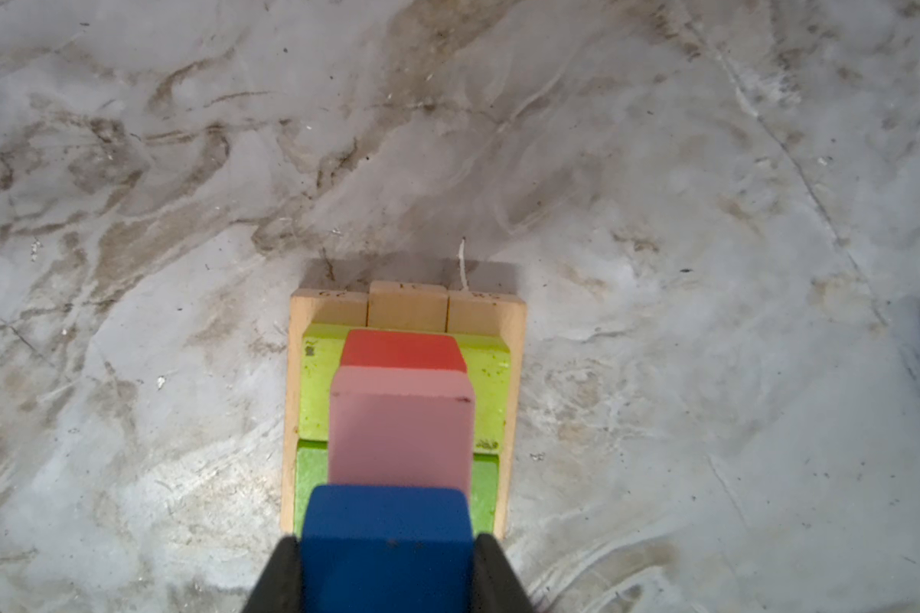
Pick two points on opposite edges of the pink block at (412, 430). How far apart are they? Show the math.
Real size ≈ 2.8 cm
Opposite edges: (330, 426), (473, 433)
Size in pixels = √((473 − 330)² + (433 − 426)²) = 143 px
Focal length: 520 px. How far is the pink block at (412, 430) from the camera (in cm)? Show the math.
Distance from the camera = focal length × real size / size in pixels = 520 × 2.8 / 143 = 10.2 cm
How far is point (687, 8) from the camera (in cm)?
16.1
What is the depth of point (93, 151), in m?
0.17
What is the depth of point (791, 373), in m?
0.18
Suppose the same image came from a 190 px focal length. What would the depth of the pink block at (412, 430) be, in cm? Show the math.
Distance from the camera = focal length × real size / size in pixels = 190 × 2.8 / 143 = 3.7 cm
